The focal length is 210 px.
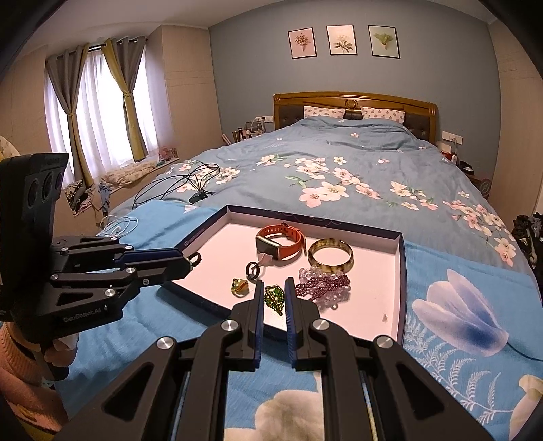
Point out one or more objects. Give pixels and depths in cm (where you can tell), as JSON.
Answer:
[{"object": "shallow box tray", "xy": [401, 271], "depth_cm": 21.2}, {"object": "amber bangle", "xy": [331, 255]}, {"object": "yellow-green ring", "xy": [240, 287]}, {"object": "black ring", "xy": [253, 269]}, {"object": "orange watch", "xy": [279, 243]}, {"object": "blue floral blanket", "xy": [457, 305]}]

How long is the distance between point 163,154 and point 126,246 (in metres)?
2.71

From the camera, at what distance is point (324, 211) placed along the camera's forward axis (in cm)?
50.5

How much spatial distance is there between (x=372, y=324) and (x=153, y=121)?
119.91 inches

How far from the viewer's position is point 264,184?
62.3 cm

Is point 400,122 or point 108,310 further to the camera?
point 400,122

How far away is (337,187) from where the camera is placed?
0.59 meters

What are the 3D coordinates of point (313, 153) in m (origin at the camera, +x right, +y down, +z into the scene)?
(0.185, -0.369, 0.883)

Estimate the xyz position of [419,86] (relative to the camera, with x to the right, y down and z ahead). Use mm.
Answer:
(1448, -1473, 1266)

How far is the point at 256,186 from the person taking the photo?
2.050 ft

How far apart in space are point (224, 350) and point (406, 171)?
1.06m

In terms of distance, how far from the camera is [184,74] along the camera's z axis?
6.167 feet

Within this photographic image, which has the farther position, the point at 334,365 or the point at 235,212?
the point at 235,212

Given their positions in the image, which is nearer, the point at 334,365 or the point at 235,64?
the point at 334,365

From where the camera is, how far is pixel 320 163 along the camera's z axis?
790mm

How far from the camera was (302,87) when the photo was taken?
6.232 feet

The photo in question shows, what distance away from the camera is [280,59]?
178.0 centimetres

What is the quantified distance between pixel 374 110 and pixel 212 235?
6.455ft
